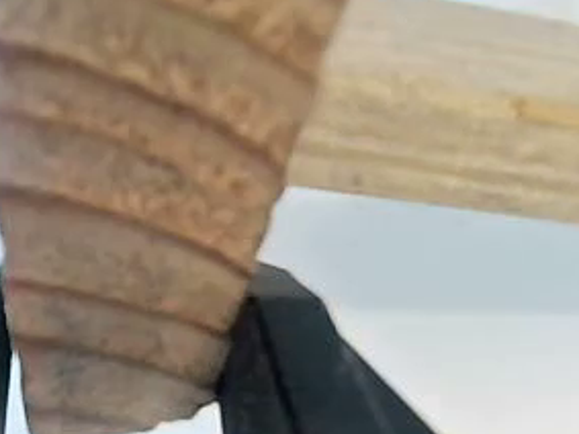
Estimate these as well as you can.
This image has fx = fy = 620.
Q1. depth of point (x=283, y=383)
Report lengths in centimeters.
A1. 6.7 centimeters.

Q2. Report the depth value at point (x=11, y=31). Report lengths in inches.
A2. 2.3 inches.

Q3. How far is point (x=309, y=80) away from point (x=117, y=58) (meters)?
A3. 0.020 meters.

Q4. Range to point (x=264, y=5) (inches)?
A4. 2.5 inches.

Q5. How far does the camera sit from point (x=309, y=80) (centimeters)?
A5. 6.8 centimeters.

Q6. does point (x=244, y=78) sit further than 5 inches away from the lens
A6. No.

